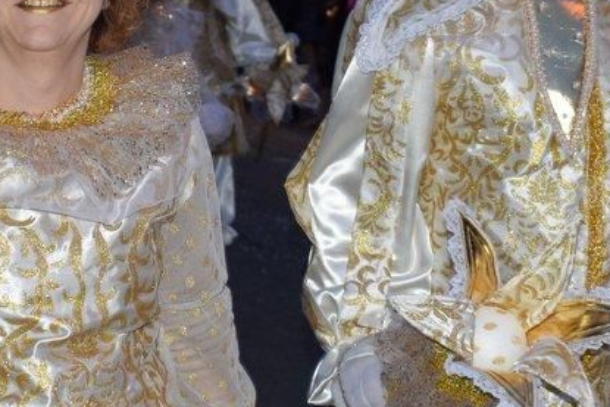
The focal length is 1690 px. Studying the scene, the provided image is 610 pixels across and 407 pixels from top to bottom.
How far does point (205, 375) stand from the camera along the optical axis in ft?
11.4

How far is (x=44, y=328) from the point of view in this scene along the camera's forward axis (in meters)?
3.10

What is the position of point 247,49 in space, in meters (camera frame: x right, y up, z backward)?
(-0.33, 0.90, -9.78)

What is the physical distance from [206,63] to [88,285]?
6.95 meters

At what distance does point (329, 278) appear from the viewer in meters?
3.97

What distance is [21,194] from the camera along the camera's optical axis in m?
3.13

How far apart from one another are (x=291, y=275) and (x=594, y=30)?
21.8ft

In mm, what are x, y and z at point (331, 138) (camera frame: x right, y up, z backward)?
(63, 155, -4049)

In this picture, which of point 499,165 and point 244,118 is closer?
point 499,165

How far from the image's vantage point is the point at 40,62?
3.30 meters

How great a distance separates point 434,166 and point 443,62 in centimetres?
24

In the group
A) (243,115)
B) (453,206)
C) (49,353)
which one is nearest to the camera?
(49,353)

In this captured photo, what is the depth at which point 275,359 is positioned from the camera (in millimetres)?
8179

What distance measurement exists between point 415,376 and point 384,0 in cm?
92

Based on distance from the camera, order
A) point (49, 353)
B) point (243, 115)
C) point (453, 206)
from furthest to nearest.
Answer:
point (243, 115) → point (453, 206) → point (49, 353)

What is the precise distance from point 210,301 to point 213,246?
0.12 metres

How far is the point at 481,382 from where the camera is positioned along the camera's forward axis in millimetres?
3494

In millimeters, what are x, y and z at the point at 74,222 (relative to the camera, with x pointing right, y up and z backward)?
(-432, -36, -3150)

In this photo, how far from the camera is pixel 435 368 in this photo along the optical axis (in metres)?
3.68

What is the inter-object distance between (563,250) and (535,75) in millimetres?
402

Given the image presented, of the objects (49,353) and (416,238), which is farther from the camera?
(416,238)

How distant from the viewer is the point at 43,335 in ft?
10.2

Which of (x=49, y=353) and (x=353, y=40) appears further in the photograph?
(x=353, y=40)
